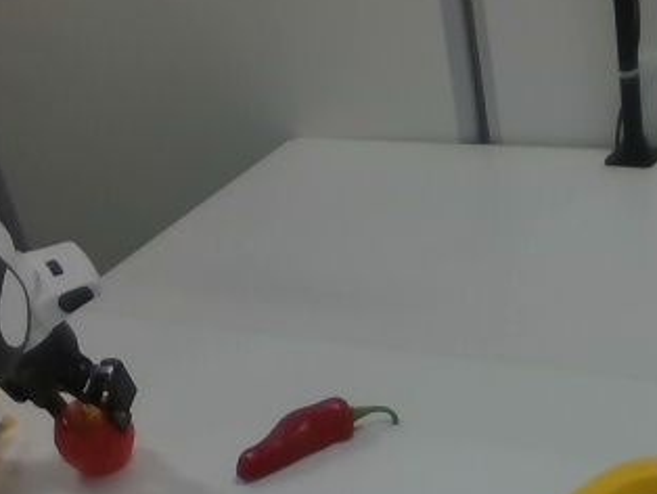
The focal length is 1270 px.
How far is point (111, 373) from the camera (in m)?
1.236
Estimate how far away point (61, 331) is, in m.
1.203
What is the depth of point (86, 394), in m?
1.262
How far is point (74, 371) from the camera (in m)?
1.232
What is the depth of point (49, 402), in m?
1.315
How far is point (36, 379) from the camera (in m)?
1.209
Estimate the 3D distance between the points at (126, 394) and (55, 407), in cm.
10.1
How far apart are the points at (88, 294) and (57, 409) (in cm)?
20.3
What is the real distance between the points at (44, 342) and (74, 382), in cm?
7.4
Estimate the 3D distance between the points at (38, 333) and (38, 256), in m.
0.075
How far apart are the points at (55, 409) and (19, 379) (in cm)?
11.9
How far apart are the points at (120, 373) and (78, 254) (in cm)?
12.9
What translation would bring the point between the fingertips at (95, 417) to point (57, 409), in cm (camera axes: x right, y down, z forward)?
-3.8, -0.9, -0.7
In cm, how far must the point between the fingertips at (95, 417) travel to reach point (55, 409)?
4.1
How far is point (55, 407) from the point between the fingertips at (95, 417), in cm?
4.1
